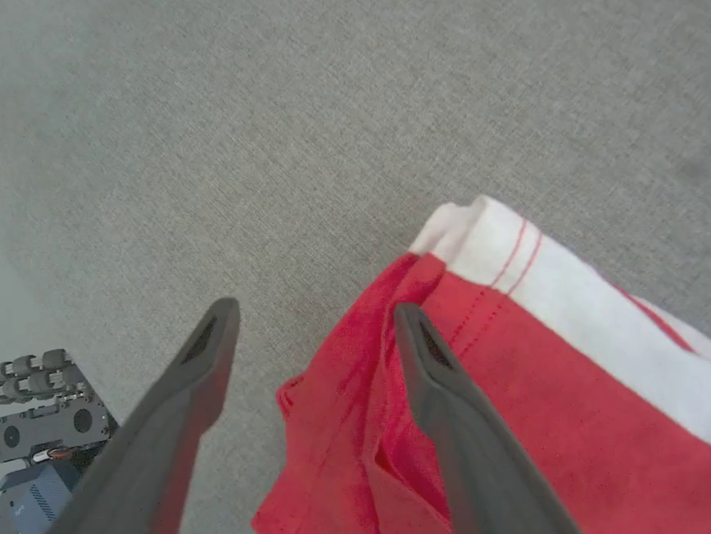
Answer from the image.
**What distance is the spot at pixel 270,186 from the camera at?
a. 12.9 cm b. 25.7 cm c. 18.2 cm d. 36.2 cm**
c

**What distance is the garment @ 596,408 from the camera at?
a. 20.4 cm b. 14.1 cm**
b

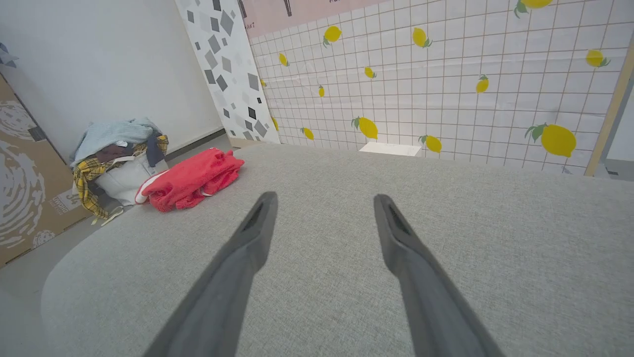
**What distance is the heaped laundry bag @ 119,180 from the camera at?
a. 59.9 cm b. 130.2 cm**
b

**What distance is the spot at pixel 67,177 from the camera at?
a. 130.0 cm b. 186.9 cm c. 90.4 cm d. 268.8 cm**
a

